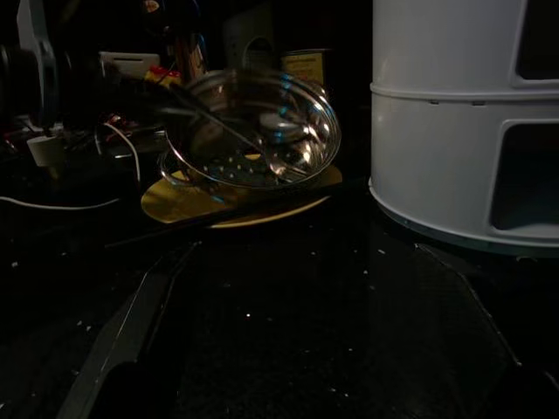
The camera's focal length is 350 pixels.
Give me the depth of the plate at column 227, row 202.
13 inches

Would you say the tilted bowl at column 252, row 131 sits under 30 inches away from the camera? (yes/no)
yes

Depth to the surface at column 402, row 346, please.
7 inches

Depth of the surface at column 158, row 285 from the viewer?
3 inches

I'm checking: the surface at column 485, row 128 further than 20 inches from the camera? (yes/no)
no

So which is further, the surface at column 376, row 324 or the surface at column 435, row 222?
the surface at column 435, row 222

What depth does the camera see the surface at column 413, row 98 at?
10 inches

